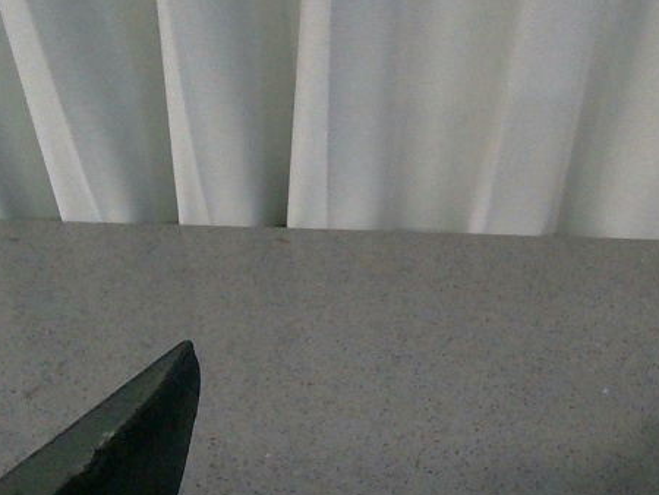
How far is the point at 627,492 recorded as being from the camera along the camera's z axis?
37.1 centimetres

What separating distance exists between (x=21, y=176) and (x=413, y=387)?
523 mm

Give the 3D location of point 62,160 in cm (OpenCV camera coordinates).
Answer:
(-28.4, -9.3, 64.7)

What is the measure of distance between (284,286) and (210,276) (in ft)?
0.259

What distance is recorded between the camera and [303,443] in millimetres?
419

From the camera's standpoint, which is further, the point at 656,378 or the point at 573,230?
the point at 573,230

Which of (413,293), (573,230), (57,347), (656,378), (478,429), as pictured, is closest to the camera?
(478,429)

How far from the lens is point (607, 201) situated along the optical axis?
2.087ft

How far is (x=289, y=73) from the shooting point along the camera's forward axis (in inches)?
23.74

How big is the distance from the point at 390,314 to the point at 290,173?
0.644 feet

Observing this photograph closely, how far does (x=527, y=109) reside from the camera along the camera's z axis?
57.1 centimetres

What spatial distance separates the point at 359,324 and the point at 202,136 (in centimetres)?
25.3

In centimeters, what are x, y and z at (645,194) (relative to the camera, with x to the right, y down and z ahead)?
(34.9, -5.9, 61.5)

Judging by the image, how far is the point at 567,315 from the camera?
53.5cm

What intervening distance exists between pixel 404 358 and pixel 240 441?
15.1cm

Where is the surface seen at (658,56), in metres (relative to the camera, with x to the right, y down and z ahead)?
(0.314, -0.183, 0.528)

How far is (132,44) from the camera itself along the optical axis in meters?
0.600

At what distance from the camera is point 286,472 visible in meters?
0.397

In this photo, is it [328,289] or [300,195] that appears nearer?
[328,289]

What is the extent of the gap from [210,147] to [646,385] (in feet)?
1.537

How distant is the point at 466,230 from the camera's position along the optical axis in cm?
67.5

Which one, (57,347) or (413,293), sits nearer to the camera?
(57,347)

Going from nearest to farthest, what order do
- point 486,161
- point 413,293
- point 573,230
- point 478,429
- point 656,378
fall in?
point 478,429
point 656,378
point 413,293
point 486,161
point 573,230
